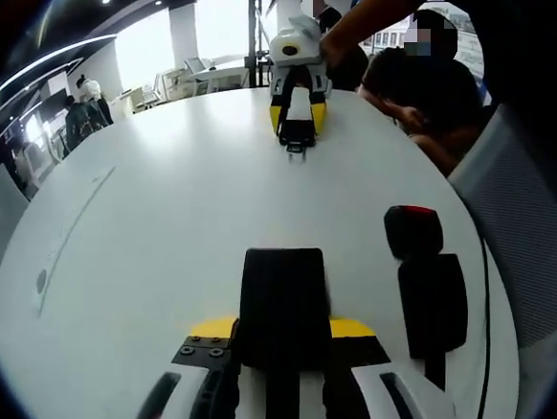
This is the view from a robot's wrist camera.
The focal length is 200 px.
Question: Tell me the distance from the viewpoint to the spot at 309,146.
Answer: 27.4cm.

Question: Tell me the distance from the viewpoint to the spot at 262,168.
Answer: 24.1cm.

Question: Tell me the distance from the viewpoint to the spot at 161,214.
Answer: 19.3cm.

Question: Tell me the distance from the viewpoint to the spot at 356,181.
Answer: 22.1cm.

Question: Tell me the distance from the viewpoint to the spot at 210,238.
Answer: 17.0cm.

Question: Tell me the distance from the viewpoint to the spot at 205,371.
Answer: 5.3cm.

Question: Given 40cm, is the spot at 297,50 nearer the camera than that?
Answer: Yep.

